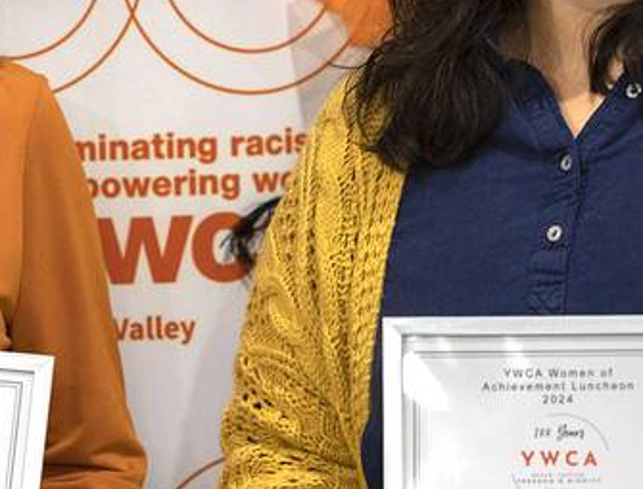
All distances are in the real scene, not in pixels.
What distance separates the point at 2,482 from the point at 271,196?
2.85 feet

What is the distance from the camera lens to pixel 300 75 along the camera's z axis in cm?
296

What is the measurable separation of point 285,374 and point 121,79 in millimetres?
728

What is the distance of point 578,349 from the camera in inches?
83.1

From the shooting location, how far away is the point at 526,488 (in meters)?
2.11

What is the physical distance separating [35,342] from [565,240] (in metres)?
0.79

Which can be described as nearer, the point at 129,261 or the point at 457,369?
the point at 457,369

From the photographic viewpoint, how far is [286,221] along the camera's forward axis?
2.51 meters

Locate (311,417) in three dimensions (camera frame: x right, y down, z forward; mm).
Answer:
(-12, 217, 2420)

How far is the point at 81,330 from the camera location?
2.62m

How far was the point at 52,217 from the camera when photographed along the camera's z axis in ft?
8.59

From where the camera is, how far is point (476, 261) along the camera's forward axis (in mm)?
2275

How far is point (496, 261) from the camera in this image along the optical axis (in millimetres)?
2259

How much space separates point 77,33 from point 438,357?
1.06m

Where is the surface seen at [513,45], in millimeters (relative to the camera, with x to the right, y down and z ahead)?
(246, -256, 2450)

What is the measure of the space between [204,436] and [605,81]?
100 cm

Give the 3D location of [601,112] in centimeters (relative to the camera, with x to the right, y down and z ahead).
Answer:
(33, -16, 228)

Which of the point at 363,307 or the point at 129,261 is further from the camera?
the point at 129,261

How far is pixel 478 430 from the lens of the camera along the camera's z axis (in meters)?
2.12

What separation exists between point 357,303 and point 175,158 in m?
0.72
